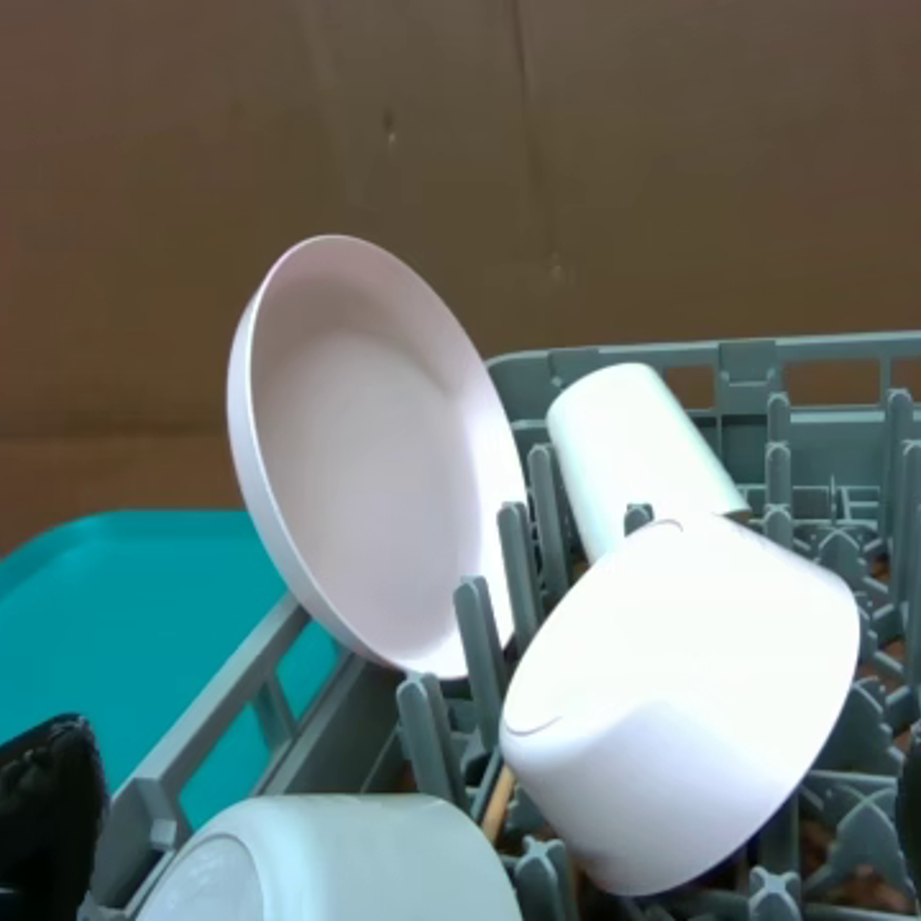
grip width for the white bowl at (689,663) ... 0.10 m
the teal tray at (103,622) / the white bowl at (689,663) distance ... 0.39 m
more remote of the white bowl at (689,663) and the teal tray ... the teal tray
